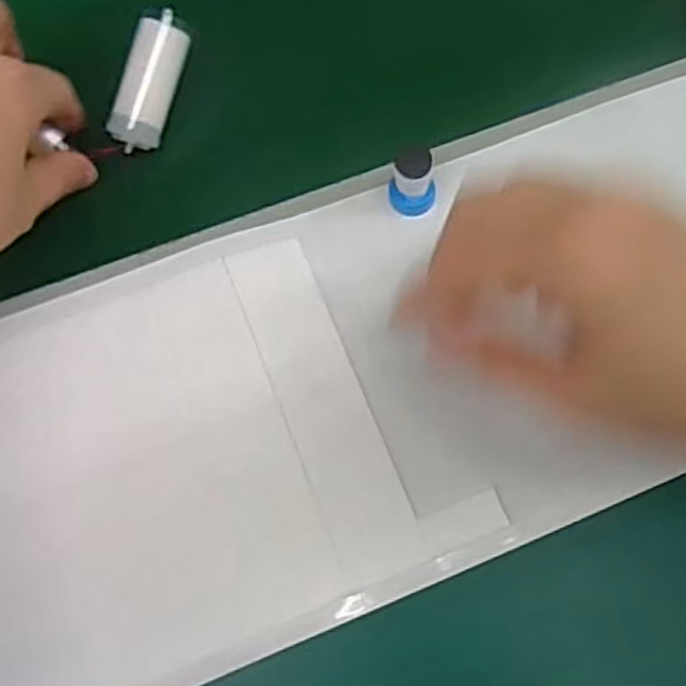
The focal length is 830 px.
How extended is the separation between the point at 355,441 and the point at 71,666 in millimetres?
120

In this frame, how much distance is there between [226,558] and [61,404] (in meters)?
0.084

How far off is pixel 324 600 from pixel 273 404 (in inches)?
2.82

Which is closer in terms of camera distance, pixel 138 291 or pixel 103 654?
pixel 103 654

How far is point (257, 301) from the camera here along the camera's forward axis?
12.58 inches

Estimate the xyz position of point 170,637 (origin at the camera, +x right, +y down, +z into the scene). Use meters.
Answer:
(-0.058, 0.100, 0.289)

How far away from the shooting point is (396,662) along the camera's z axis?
35.5 cm

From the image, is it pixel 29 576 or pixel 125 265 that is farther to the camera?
pixel 125 265

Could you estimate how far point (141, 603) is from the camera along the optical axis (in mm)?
293

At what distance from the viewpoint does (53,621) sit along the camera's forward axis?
0.291 m

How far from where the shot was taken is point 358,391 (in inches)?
12.15

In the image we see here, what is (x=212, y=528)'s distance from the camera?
0.301 m

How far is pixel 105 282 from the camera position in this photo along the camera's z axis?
32.7 cm

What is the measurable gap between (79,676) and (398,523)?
117 mm

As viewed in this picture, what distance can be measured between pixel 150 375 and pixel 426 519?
115mm

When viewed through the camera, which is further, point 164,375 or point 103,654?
point 164,375

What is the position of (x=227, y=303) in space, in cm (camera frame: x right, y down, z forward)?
(-4.3, -1.5, 32.0)

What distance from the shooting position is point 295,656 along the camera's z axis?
0.349 meters

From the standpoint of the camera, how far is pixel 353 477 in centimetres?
29.9

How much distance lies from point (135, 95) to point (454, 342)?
0.172 meters

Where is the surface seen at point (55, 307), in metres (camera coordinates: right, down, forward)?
(-0.108, -0.013, 0.324)
